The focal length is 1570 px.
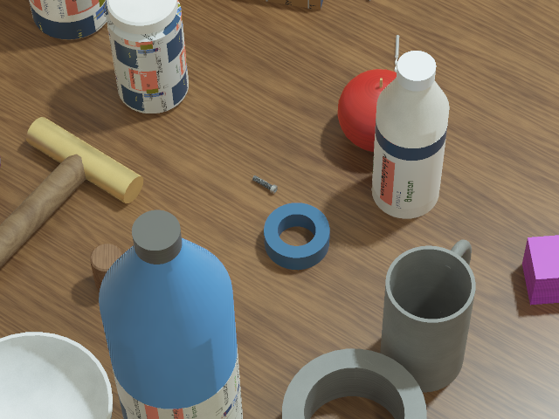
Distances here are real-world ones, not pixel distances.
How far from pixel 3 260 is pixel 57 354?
0.108m

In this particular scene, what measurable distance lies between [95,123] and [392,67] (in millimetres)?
274

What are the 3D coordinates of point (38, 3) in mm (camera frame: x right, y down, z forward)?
(-218, -186, 1419)

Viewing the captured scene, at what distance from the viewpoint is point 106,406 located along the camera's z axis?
1.214 meters

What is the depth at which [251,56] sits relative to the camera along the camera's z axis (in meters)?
1.441

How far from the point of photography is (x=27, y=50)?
57.05 inches

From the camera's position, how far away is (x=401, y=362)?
1218 mm

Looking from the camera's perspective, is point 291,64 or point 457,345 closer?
point 457,345

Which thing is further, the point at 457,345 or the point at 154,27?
the point at 154,27

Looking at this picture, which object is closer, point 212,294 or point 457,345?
point 212,294

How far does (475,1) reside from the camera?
4.835ft

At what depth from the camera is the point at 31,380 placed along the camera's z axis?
125.0 centimetres

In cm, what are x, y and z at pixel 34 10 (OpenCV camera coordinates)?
(-22.4, -18.3, 143.7)

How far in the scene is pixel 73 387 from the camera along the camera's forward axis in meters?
1.243

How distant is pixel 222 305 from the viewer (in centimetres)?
101.5

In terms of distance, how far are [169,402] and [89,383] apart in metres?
0.189

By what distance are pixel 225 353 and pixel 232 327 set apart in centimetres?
1.9
